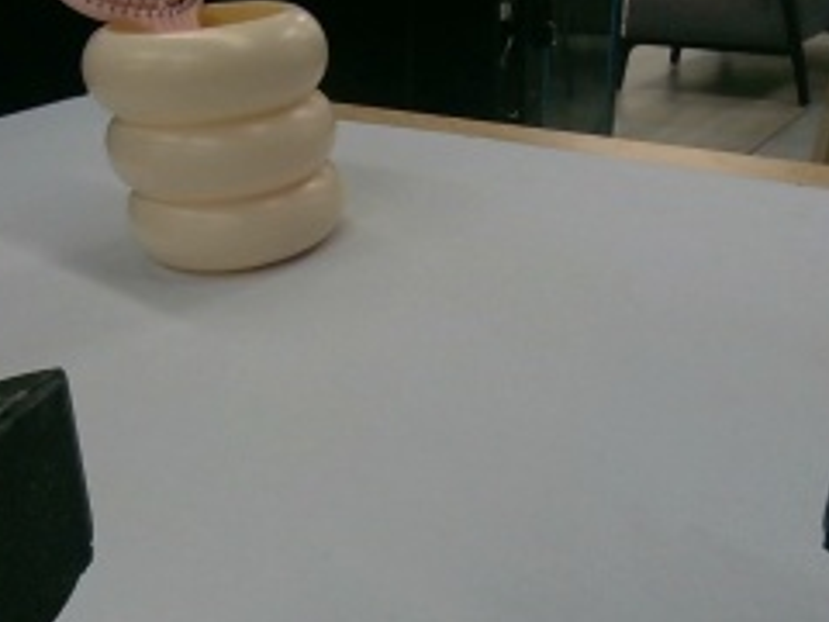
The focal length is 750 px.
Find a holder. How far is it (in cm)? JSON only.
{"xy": [226, 136], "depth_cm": 30.6}
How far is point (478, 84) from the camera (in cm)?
156.0
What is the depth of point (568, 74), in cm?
176.5
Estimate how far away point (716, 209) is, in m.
0.361
